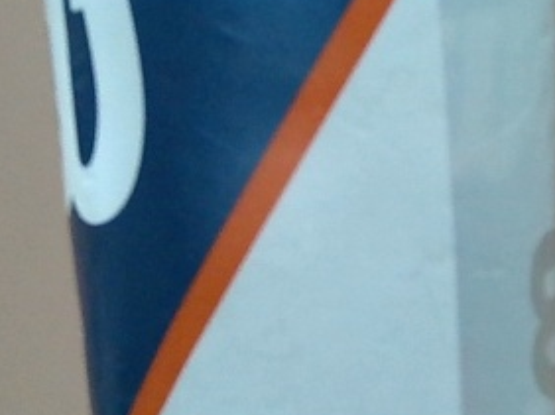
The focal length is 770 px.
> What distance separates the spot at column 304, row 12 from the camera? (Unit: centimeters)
It's roughly 8.1 cm from the lens.
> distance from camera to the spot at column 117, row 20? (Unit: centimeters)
The camera is 8.8 cm from the spot at column 117, row 20.
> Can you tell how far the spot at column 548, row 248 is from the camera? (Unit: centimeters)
9.1 cm or so.
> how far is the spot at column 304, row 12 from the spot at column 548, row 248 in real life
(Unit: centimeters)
The distance is about 4.1 cm.
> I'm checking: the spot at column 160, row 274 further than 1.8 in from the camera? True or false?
True
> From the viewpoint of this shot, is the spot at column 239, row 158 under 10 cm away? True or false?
True
